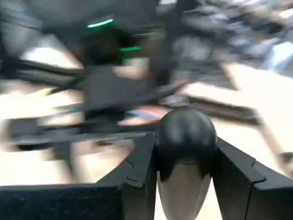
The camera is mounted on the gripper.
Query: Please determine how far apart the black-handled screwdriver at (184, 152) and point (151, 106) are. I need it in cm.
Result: 46.8
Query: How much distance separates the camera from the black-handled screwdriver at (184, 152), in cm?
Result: 7.9
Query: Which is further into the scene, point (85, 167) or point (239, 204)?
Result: point (85, 167)
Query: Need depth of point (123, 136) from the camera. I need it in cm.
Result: 23.9
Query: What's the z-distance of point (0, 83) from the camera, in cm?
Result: 48.9
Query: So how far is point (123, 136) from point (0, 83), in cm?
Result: 40.6
